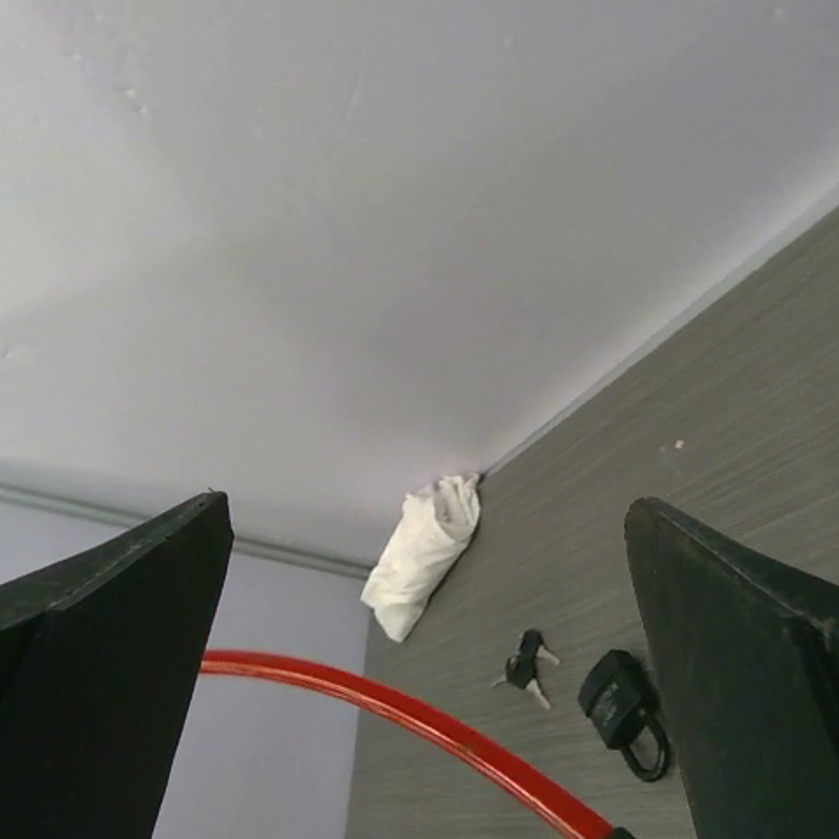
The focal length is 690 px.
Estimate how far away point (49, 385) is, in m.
0.80
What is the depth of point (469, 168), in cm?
50.6
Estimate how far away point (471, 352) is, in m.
0.69
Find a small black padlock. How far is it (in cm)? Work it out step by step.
Pixel: (617, 700)
Edge pixels: (597, 665), (666, 770)
Apparent size = sqrt((666 - 597)^2 + (770 - 665)^2) = 126 px
Actual size ≈ 8.5 cm
Distance from the camera = focal length * actual size / apparent size = 690 * 8.5 / 126 = 46.5 cm
